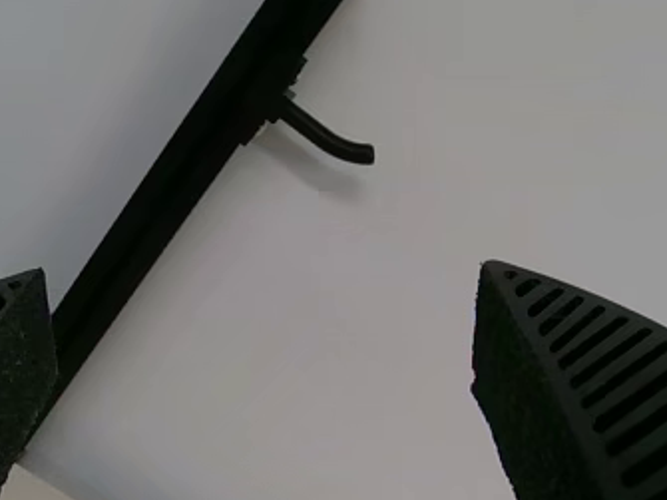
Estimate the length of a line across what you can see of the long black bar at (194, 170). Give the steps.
True size ≈ 3.9 cm
Endpoints: (163, 149), (211, 182)
Apparent size = sqrt((211 - 163)^2 + (182 - 149)^2) = 58 px
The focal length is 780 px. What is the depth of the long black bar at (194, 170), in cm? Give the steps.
Distance from the camera = focal length * true size / apparent size = 780 * 3.9 / 58 = 52.4 cm
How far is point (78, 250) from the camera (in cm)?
60.4
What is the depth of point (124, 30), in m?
0.548
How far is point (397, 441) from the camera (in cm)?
64.5
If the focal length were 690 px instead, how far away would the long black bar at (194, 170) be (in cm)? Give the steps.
Distance from the camera = focal length * true size / apparent size = 690 * 3.9 / 58 = 46.4 cm
